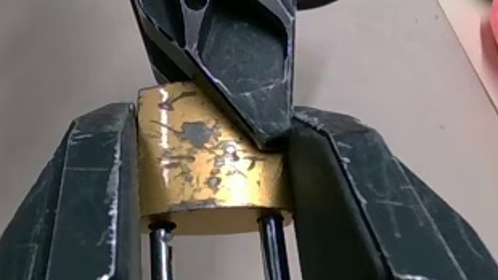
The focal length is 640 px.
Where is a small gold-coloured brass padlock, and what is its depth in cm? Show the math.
Location: (200, 164)
Opposite edges: (211, 101), (216, 232)
Apparent span = sqrt((216 - 211)^2 + (232 - 101)^2) = 131 px
Actual span: about 2.1 cm
Depth = focal length * actual span / apparent span = 640 * 2.1 / 131 = 10.3 cm
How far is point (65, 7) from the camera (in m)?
0.253
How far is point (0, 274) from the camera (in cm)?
6.5
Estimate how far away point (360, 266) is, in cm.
6.6
